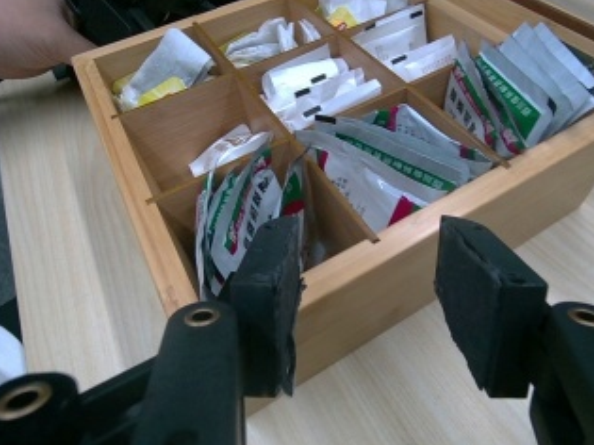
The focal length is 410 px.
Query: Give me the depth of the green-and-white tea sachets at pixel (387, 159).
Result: 18.4 cm
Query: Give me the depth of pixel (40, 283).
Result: 25.5 cm
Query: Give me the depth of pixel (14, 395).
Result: 5.9 cm
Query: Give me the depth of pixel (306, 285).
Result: 14.7 cm
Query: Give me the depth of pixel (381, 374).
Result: 19.6 cm
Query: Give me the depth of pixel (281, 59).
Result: 24.5 cm
